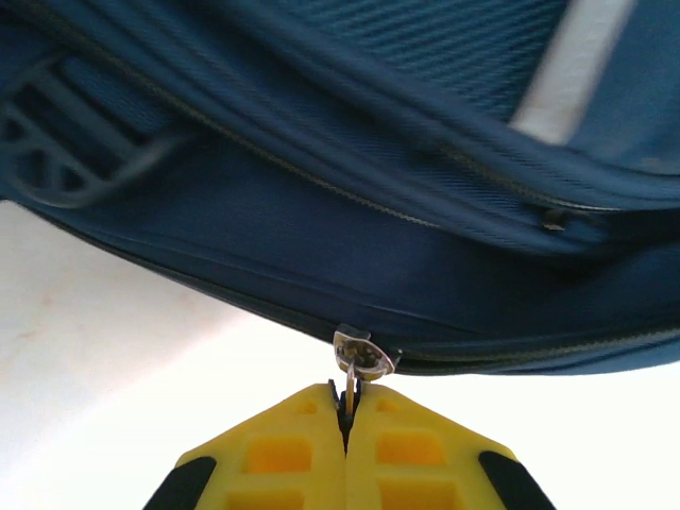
1. If you measured straight from the spot at <38, 391> to the white bench at pixel <106, 351> with a ruler, what would you get?
0.026 m
2. Estimate the distance between the camera and the spot at <176, 309>.
0.141 m
3. camera to the white bench at pixel <106, 351> distance pls
0.139 m
4. Estimate the camera's range to the spot at <244, 213>.
0.095 m
5. What's the distance from my viewpoint to the spot at <594, 426>?
0.174 m
6. For this image, determine the depth of the spot at <38, 391>.
0.138 m
